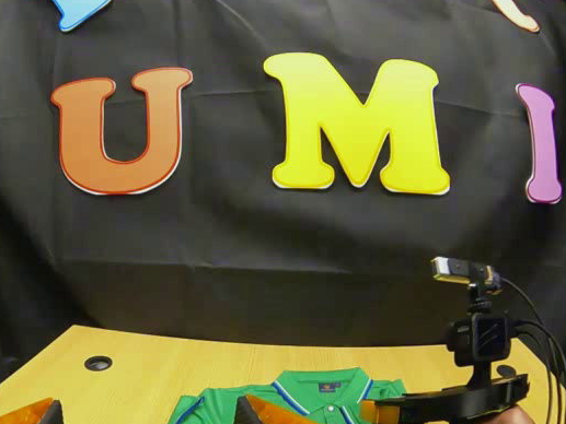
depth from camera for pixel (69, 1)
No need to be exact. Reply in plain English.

Close to 58 cm.

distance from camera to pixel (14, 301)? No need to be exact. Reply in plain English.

Approximately 60 cm.

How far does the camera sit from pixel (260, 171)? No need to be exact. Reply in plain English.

Roughly 61 cm.

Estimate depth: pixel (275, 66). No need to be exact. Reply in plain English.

Somewhere near 60 cm.

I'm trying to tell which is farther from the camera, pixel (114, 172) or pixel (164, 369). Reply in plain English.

The more distant is pixel (114, 172).

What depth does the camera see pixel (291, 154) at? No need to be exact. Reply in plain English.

About 61 cm.

